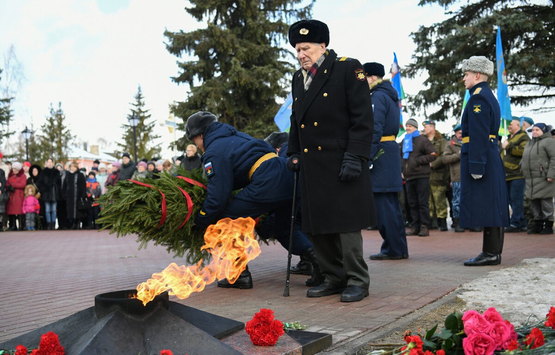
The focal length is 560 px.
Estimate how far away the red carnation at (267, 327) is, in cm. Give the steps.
Edge pixels: (253, 315), (276, 343)
Real size ≈ 19.8 cm
Size in pixels = √((276 − 253)² + (343 − 315)²) = 36 px
Depth = focal length × real size / size in pixels = 560 × 19.8 / 36 = 308.0 cm
